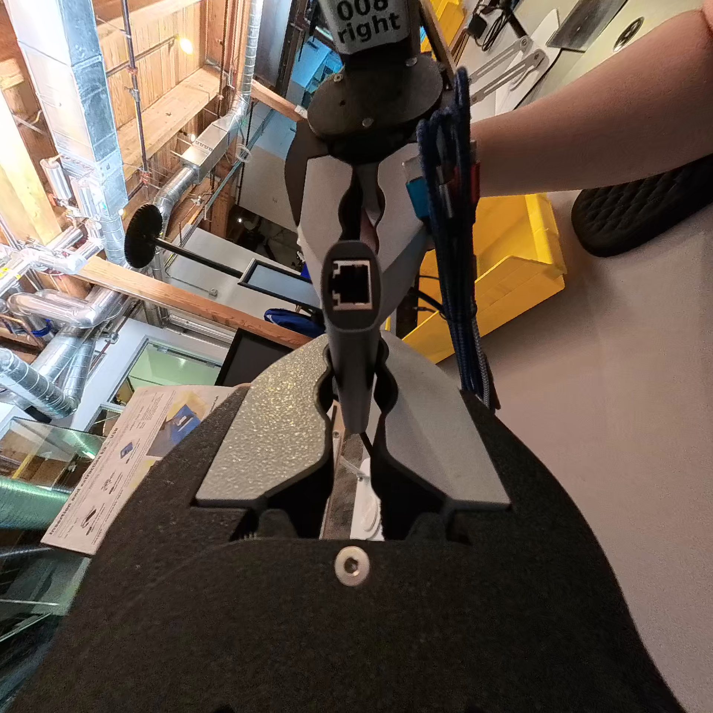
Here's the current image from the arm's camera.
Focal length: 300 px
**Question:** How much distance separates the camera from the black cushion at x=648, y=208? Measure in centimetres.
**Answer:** About 29.1 centimetres.

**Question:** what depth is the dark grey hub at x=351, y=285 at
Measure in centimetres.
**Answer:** About 7.6 centimetres.

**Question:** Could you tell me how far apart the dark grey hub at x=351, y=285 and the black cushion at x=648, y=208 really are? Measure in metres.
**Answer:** About 0.379 metres.

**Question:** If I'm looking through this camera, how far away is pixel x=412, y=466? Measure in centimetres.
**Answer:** About 7.0 centimetres.

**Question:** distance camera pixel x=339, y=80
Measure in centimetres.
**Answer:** About 16.8 centimetres.

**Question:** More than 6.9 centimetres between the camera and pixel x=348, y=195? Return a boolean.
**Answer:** True

